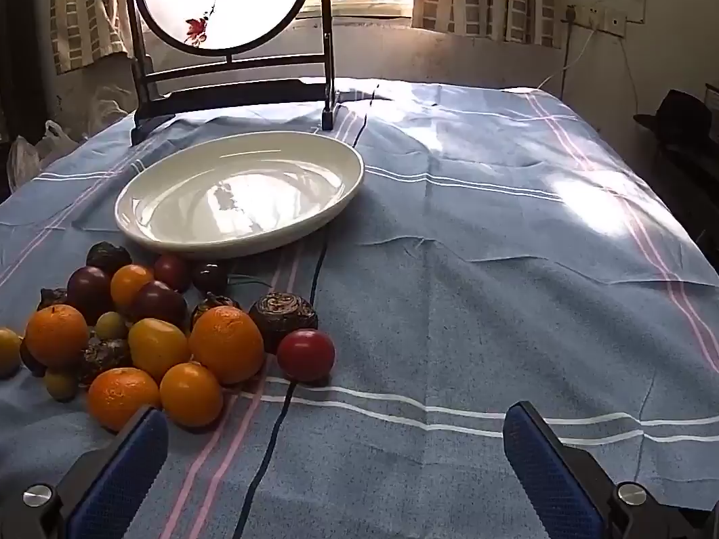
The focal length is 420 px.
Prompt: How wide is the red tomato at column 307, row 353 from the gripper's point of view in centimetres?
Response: 3.3 cm

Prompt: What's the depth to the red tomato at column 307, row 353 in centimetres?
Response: 23.2 cm

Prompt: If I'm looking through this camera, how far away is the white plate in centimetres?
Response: 42.2 cm

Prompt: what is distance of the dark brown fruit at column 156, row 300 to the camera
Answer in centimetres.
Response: 26.3 cm

